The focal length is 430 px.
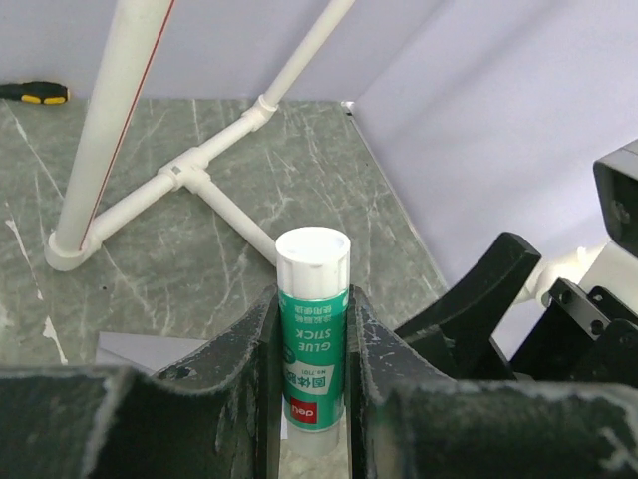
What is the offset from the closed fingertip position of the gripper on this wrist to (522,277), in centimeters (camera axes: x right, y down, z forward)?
(8.9, -0.2, 3.5)

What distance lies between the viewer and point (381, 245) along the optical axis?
75.6cm

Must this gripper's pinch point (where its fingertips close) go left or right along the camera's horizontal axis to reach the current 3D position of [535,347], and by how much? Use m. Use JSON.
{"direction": "right", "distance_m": 0.096}

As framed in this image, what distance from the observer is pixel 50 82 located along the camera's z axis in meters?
0.528

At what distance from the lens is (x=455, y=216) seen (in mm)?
814

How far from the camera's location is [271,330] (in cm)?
10.5

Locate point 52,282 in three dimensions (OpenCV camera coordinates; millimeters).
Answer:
(-274, 45, 452)

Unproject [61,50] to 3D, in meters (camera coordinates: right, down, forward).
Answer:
(-0.295, -0.217, 0.504)

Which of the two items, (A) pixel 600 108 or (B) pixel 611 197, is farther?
(A) pixel 600 108

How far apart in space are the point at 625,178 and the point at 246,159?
0.586m

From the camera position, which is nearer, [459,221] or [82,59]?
[82,59]

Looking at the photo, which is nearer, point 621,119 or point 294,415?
point 294,415

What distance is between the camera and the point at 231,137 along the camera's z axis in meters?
0.651

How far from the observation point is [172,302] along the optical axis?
0.509m

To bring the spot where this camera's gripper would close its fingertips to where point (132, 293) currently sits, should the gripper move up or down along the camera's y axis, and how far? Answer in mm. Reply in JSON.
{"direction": "down", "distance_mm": 42}

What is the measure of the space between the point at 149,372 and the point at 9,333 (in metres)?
0.131

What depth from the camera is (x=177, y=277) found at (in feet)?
1.729

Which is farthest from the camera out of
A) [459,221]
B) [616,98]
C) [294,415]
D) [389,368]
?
[459,221]

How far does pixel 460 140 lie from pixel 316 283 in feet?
2.415

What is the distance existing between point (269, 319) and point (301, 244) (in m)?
0.022

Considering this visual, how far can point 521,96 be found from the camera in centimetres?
68.4

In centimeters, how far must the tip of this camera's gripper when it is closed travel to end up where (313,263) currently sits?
4.0

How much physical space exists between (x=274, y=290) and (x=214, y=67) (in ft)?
1.946

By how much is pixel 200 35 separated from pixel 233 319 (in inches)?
14.69

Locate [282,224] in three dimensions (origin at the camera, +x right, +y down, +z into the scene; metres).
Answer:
(-0.054, -0.023, 0.655)

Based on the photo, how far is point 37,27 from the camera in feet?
1.530

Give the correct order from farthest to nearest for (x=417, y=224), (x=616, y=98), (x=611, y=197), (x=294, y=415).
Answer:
(x=417, y=224) → (x=616, y=98) → (x=611, y=197) → (x=294, y=415)
